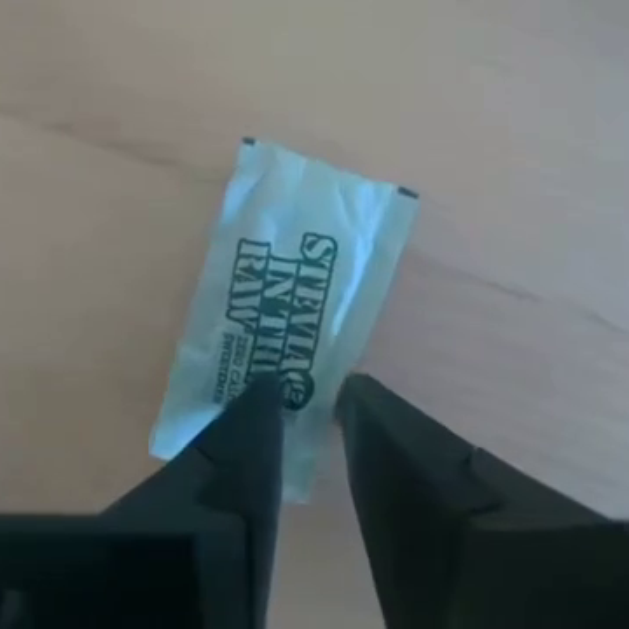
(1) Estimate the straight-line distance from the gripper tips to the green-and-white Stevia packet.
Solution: 2.0 centimetres
